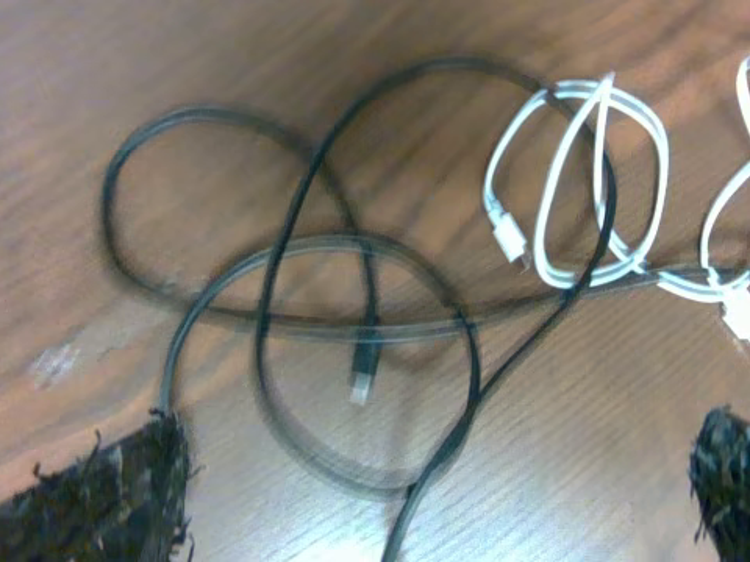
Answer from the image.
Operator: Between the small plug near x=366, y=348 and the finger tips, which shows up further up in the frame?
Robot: The small plug near x=366, y=348.
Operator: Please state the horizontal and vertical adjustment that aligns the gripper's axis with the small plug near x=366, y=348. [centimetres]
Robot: Left 3.0 centimeters, down 5.4 centimeters.
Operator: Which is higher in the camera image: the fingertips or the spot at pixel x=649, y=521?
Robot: The fingertips.
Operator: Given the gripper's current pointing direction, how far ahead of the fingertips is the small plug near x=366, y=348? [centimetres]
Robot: 12.5 centimeters.
